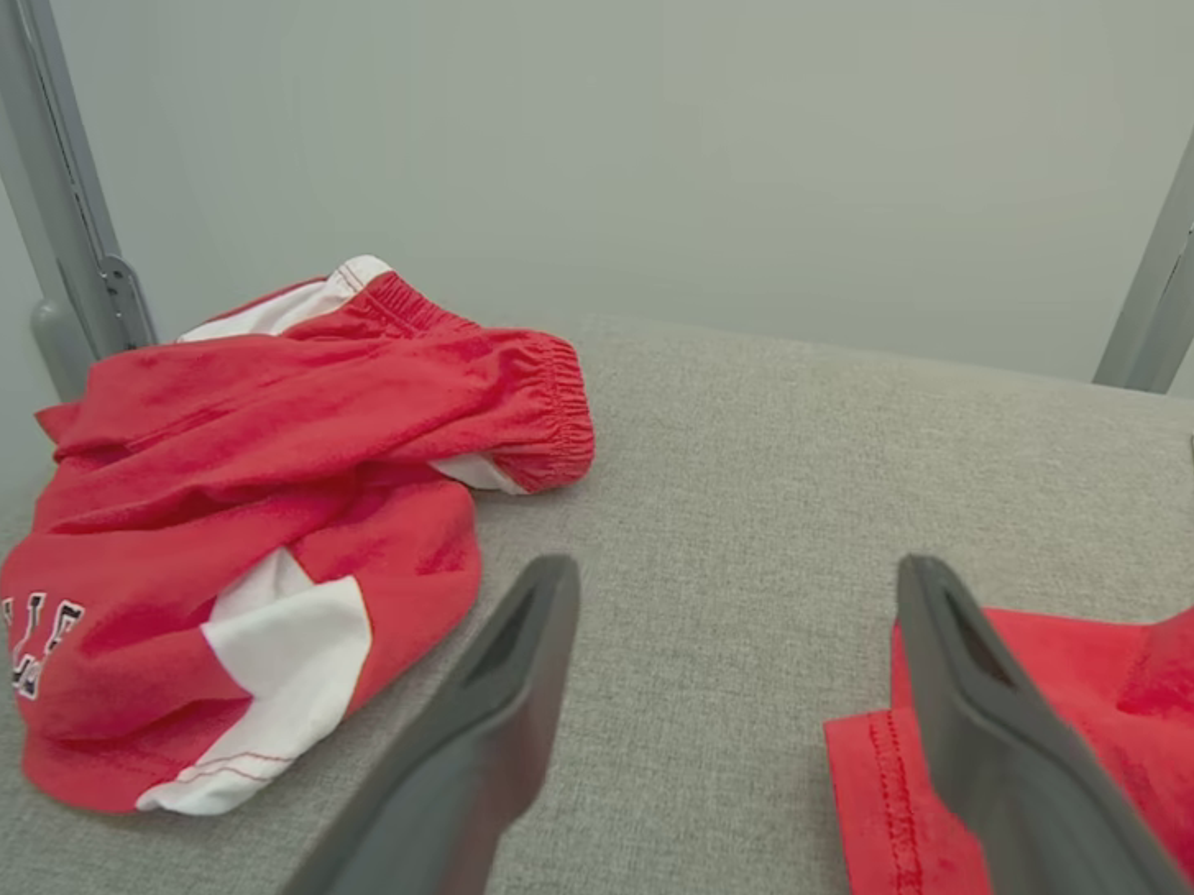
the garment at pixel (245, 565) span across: 177 mm.
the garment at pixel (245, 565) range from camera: 220 mm.
